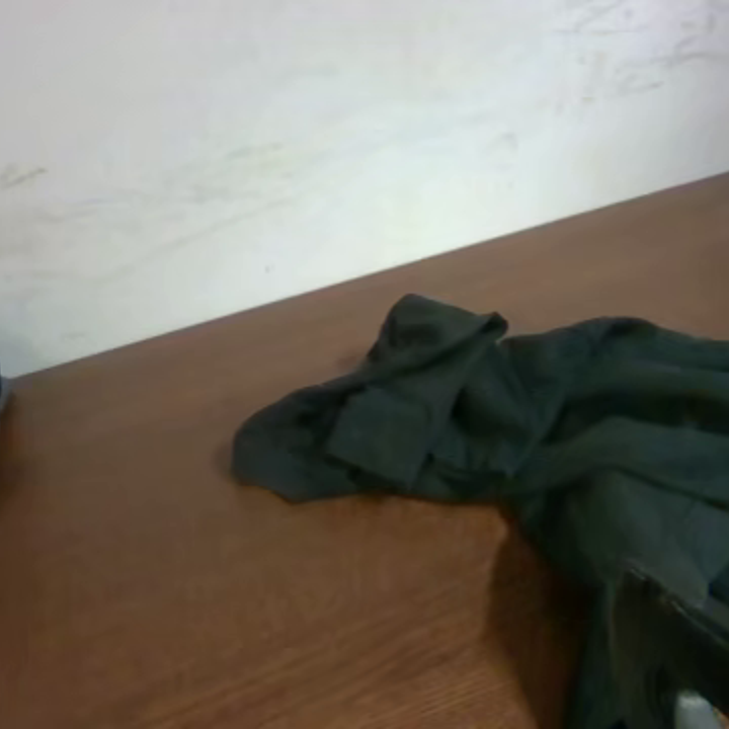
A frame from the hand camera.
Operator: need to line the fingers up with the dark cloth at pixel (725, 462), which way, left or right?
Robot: To line up with the dark cloth at pixel (725, 462), the gripper must shift right.
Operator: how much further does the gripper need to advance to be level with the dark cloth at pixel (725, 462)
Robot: In the gripper's forward direction, the gap from the tips to the dark cloth at pixel (725, 462) measures 18.1 cm.
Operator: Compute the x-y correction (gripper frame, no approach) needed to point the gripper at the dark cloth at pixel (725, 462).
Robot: The sideways and vertical offset from the gripper's axis to the dark cloth at pixel (725, 462) is 20.0 cm to the right and 10.1 cm down.
